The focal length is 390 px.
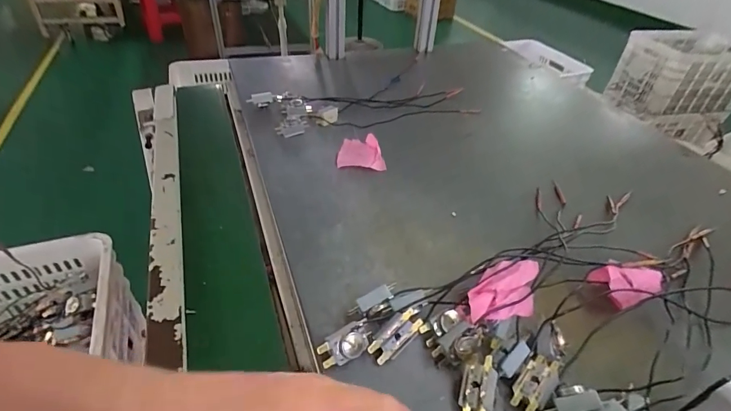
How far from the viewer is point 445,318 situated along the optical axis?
406 millimetres

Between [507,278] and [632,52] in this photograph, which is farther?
[632,52]

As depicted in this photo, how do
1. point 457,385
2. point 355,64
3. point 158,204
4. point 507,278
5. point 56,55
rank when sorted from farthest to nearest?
point 56,55, point 355,64, point 158,204, point 507,278, point 457,385

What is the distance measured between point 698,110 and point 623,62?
0.452 metres

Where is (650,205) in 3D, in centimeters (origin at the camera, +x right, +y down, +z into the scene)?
(47.4, 0.0, 65.3)

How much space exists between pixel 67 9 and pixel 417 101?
2.111 metres

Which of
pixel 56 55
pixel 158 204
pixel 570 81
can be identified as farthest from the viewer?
pixel 56 55

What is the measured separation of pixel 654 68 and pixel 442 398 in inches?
87.54

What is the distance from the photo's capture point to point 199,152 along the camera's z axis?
0.701 m

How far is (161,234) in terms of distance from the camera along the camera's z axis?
534 millimetres

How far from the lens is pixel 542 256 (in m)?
0.449

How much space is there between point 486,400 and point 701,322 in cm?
29.3

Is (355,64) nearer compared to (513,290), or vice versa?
(513,290)

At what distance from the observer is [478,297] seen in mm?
408

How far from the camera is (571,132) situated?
1.785 m

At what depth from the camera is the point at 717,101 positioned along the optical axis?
200.8 cm

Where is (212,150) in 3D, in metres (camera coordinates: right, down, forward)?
(-0.277, -0.100, 0.708)

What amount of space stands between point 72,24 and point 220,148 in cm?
205.3

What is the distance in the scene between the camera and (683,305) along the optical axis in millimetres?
458

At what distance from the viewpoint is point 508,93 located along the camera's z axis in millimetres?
1280

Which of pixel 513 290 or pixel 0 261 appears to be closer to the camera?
pixel 513 290

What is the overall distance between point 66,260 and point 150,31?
157.5 centimetres

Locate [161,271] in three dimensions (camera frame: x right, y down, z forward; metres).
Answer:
(-0.257, 0.083, 0.495)
